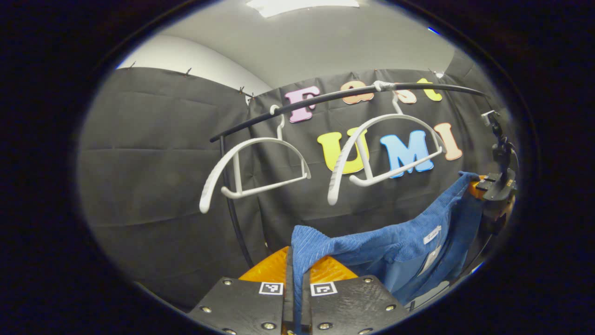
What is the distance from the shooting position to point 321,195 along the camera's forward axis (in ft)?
2.846

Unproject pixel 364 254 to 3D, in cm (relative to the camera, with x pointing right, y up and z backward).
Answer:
(8.0, -11.5, -13.7)

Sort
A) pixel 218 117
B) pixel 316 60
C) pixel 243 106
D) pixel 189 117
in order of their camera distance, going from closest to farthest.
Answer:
1. pixel 189 117
2. pixel 218 117
3. pixel 243 106
4. pixel 316 60

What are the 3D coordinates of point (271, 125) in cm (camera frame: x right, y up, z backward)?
(-19.6, 38.8, -110.4)

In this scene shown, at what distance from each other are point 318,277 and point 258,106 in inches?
55.13

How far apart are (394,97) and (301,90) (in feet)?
3.410

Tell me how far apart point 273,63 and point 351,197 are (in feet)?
8.649

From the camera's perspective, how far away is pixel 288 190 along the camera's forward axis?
3.108ft

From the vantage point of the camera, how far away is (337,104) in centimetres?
96.4

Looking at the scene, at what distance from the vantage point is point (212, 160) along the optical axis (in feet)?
2.759

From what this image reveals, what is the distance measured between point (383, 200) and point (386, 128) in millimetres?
514

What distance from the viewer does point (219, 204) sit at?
823 mm

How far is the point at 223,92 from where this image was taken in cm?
102.9

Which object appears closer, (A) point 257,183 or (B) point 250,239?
(B) point 250,239

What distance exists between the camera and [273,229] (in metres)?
0.947

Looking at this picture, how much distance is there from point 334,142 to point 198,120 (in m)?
0.933

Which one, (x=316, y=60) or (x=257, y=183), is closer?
(x=257, y=183)

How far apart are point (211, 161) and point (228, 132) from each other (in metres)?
0.569

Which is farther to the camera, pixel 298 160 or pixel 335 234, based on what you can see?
pixel 298 160

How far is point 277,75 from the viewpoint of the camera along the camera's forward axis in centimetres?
231.4

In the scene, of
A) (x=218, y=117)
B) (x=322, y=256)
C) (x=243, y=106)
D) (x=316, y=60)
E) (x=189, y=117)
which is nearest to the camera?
(x=322, y=256)

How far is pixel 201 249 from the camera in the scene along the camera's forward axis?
0.606m

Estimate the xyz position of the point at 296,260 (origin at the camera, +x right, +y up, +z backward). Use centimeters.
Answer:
(0.0, -8.2, -9.7)
